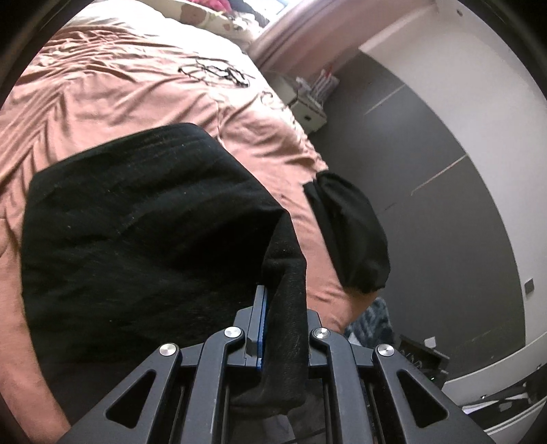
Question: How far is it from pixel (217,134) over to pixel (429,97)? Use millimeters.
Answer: 1507

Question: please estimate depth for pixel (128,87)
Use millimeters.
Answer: 274

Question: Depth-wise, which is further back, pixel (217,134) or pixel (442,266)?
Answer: pixel (442,266)

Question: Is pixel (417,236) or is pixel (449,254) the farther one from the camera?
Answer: pixel (417,236)

